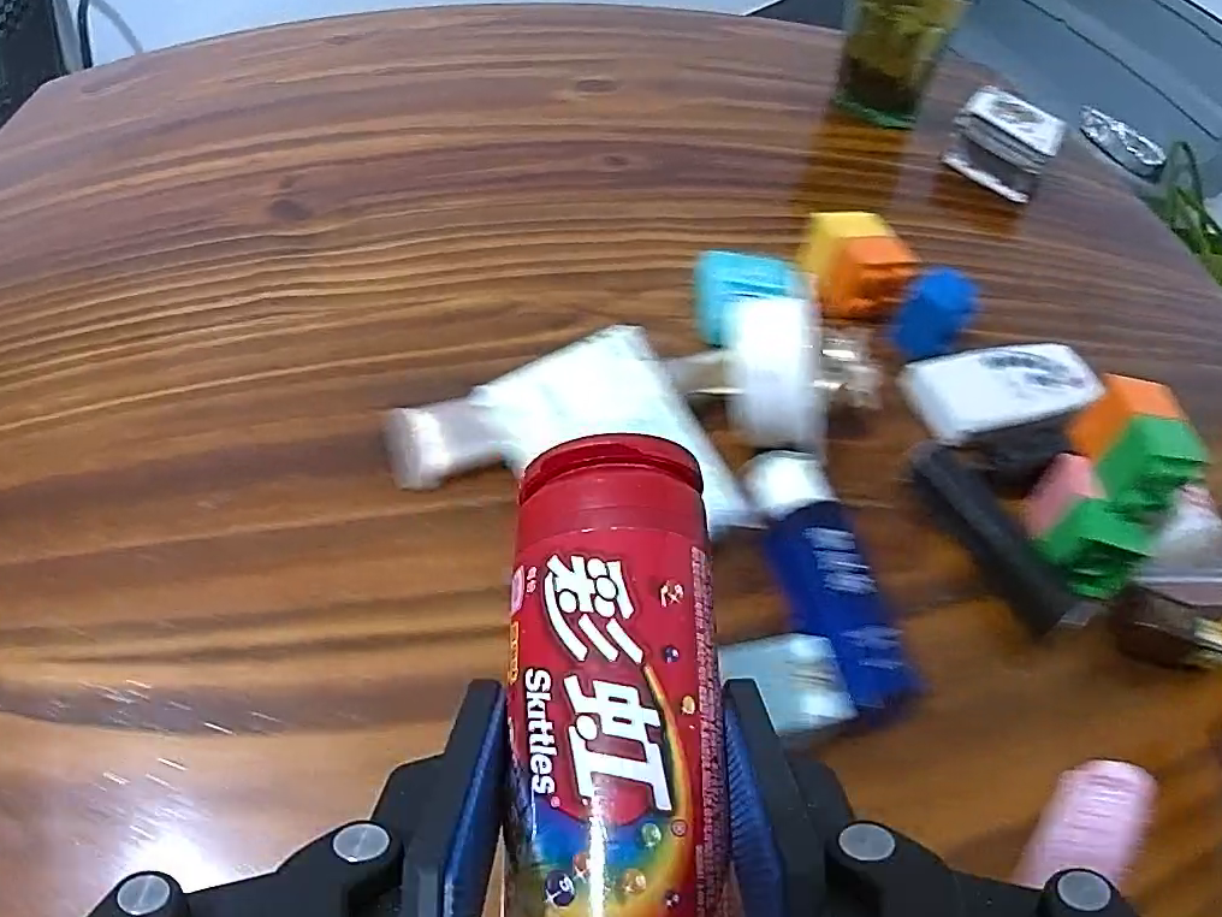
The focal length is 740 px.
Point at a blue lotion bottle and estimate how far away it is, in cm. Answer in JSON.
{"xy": [828, 580], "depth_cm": 20.2}
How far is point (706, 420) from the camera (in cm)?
26.2
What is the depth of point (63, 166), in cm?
35.5
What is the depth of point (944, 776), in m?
0.192
